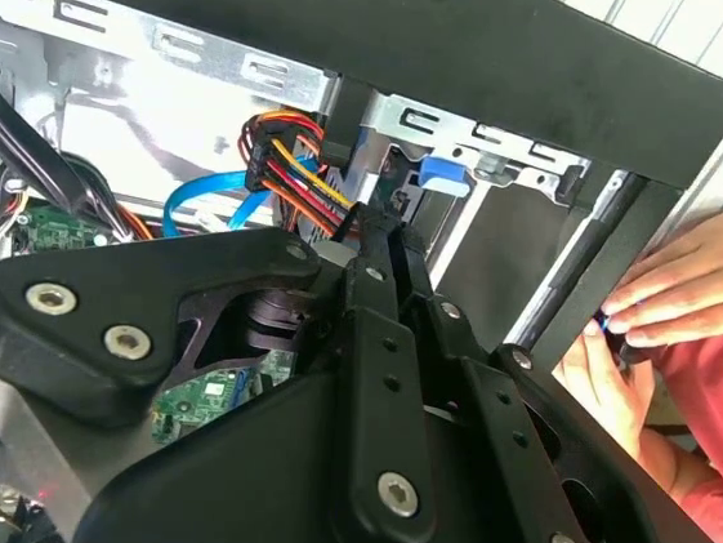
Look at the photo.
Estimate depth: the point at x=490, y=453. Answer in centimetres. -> 7.9 centimetres
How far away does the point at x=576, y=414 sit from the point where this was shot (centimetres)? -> 10.7 centimetres
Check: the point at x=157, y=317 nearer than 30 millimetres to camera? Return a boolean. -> false
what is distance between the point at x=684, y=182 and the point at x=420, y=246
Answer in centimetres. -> 10.2 centimetres
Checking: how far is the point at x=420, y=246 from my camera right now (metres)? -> 0.152 metres
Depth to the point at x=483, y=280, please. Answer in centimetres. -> 27.2 centimetres
